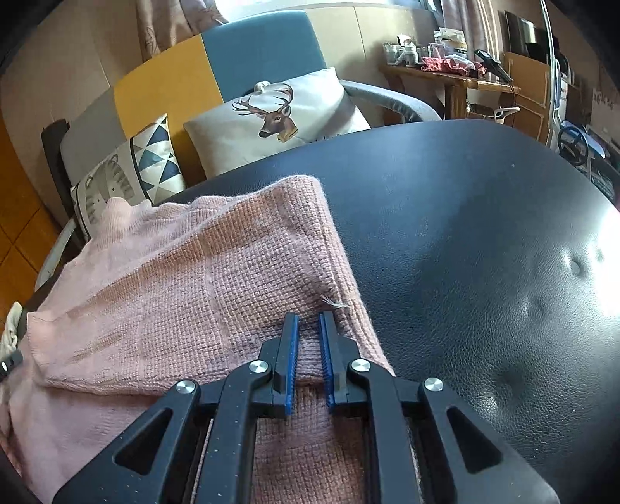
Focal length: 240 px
depth from camera for the pink knitted sweater seen at 186,294
Don't use digits.
fourteen centimetres

camera to the surface at 440,346 distance pls
Don't use digits.
eleven centimetres

Looking at this photo, what's the depth of the surface at 344,311? Don't use digits.
eleven centimetres

What's the depth of the surface at 124,196 in this frame? Don't use digits.
fifty-eight centimetres

So how much further back is the surface at 199,359 than the surface at 417,444, then? Don't use digits.
six centimetres

depth check: the surface at 445,347 beyond the surface at 308,134? (yes/no)
no

